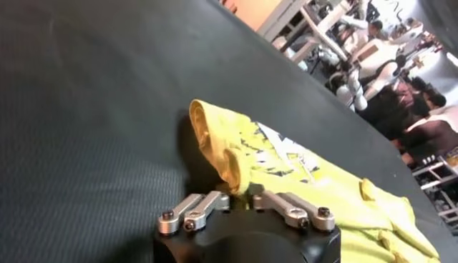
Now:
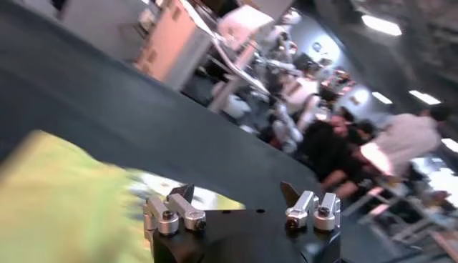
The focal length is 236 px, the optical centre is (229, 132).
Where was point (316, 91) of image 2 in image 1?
[395, 57]
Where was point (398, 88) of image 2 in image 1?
out of view
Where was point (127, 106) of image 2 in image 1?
[287, 89]
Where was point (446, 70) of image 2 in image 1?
out of view
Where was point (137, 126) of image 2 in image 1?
[300, 110]
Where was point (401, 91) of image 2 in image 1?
out of view
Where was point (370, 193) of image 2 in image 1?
[427, 168]
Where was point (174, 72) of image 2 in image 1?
[262, 34]
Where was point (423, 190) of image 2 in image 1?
out of view
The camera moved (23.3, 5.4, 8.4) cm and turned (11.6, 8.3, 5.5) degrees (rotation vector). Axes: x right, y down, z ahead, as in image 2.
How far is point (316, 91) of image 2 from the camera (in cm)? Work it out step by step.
Same point in image 1: (395, 57)
Lens distortion: small
Without the rotation = (395, 57) rotated by (-11.6, -8.3, -5.5) degrees = (338, 99)
Parallax in x = 338 - 316 = 22 px
Pixels from centre = 338 - 229 = 109 px
Depth = (focal length * move right - pixels from centre * move ahead) / parallax = (236 * 23.3 - 109 * 8.4) / 22 = (5498.8 - 915.6) / 22 = 4583.2 / 22 = 208.3 cm
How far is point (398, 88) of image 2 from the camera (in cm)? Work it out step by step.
Same point in image 1: out of view, so can't triangulate
Estimated depth: about 621.1 cm
